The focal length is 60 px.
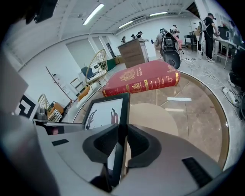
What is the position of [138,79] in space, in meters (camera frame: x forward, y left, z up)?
(0.184, -0.049, 0.056)

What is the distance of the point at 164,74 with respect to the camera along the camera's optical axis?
145 mm

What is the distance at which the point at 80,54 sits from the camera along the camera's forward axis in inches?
90.05

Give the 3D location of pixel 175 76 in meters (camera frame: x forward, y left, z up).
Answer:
(0.130, -0.151, 0.058)

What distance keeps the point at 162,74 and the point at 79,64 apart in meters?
3.584

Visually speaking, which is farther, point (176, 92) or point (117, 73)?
point (176, 92)

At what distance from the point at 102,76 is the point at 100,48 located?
4.277m

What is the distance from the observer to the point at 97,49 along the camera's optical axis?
300.3 centimetres

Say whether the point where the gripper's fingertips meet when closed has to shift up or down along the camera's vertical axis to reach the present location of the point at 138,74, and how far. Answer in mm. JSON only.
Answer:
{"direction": "up", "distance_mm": 134}

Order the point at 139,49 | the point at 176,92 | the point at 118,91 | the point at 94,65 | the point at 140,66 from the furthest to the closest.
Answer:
1. the point at 94,65
2. the point at 139,49
3. the point at 176,92
4. the point at 140,66
5. the point at 118,91

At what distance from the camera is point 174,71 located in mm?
134

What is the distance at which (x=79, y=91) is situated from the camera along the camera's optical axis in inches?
94.98

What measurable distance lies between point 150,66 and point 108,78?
7.331 feet

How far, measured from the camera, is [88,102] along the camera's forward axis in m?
0.351

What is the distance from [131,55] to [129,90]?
47.47 inches

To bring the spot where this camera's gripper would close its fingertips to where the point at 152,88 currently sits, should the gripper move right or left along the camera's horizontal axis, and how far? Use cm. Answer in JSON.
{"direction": "right", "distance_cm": 9.8}

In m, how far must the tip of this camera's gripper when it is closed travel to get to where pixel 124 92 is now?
0.119

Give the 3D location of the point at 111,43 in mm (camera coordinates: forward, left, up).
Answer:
(3846, 1048, 4450)

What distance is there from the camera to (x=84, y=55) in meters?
2.524

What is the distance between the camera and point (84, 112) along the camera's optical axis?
321 millimetres

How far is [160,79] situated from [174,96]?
646 millimetres

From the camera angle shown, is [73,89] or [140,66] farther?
[73,89]

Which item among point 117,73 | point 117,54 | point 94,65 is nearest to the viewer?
point 117,73

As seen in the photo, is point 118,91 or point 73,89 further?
point 73,89

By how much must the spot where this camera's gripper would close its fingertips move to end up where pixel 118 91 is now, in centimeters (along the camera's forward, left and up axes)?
(10.3, 1.2, 7.0)

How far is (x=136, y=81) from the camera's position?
7.15 inches

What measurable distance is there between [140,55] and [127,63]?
336mm
